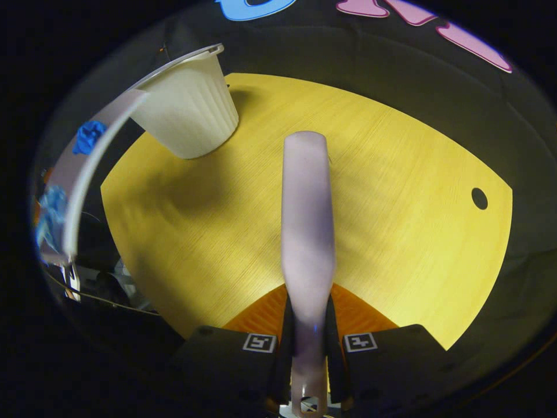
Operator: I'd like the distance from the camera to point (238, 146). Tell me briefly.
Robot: In camera coordinates, point (238, 146) has a depth of 28.9 cm.
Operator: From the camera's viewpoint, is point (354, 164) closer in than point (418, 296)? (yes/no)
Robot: no
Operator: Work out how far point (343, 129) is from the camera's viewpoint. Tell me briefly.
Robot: Point (343, 129) sits 26.4 cm from the camera.
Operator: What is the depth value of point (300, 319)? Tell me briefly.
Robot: The range from the camera to point (300, 319) is 9.7 cm.
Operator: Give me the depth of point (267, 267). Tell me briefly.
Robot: Point (267, 267) lies at roughly 20.9 cm from the camera.
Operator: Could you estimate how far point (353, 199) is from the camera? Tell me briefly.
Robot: In camera coordinates, point (353, 199) has a depth of 21.4 cm.
